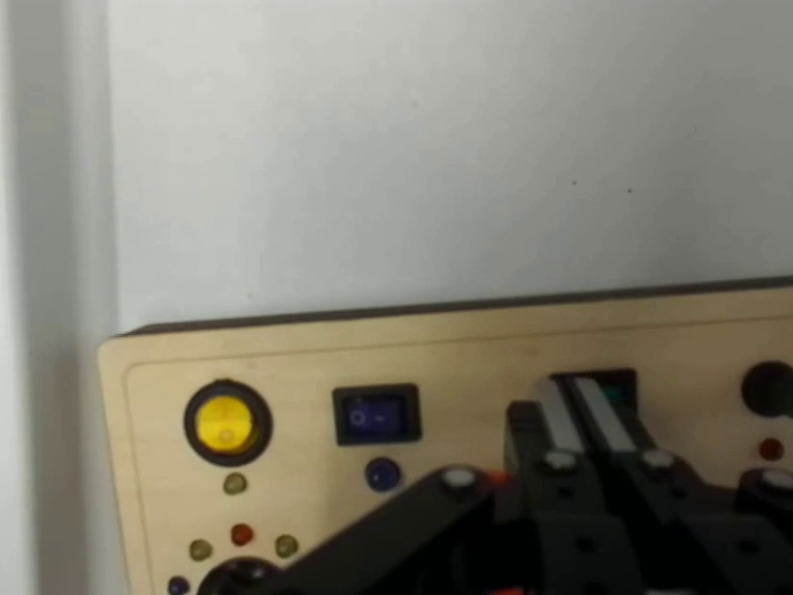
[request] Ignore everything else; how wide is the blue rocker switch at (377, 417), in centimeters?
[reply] 1.4 centimeters
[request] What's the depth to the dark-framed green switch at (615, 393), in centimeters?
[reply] 16.9 centimeters
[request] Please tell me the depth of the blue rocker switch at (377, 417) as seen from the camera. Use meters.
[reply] 0.173 meters
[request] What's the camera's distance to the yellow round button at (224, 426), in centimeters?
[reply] 17.6 centimeters
